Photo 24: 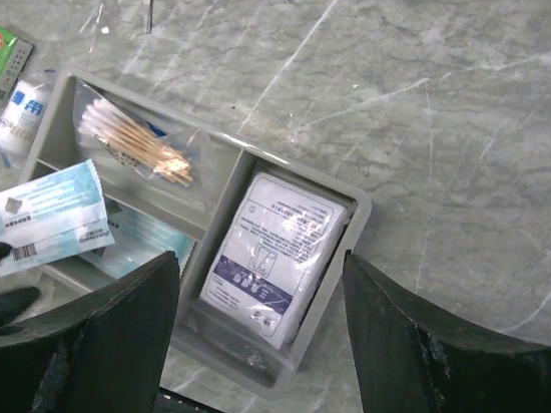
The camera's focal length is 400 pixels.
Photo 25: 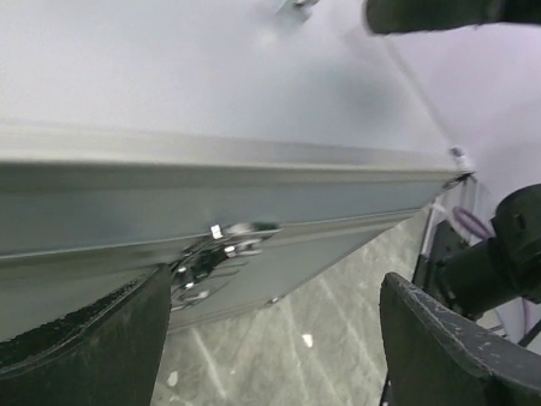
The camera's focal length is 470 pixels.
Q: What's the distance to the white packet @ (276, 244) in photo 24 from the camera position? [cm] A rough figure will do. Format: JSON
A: {"value_cm": 25}
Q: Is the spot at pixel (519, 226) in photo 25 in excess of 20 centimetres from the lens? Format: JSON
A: {"value": true}
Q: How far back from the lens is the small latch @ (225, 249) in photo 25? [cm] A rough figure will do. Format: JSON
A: {"value_cm": 15}
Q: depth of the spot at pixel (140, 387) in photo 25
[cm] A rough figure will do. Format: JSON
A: {"value_cm": 12}
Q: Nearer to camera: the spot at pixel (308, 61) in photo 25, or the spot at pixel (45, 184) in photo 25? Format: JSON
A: {"value": "spot at pixel (45, 184) in photo 25"}
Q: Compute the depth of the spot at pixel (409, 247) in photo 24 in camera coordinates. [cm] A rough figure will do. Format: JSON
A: {"value_cm": 26}
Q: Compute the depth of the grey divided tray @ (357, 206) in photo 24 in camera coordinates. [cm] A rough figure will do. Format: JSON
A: {"value_cm": 23}
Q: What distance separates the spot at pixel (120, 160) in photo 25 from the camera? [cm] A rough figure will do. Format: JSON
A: {"value_cm": 9}
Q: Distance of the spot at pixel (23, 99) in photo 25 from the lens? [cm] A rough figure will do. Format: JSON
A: {"value_cm": 9}
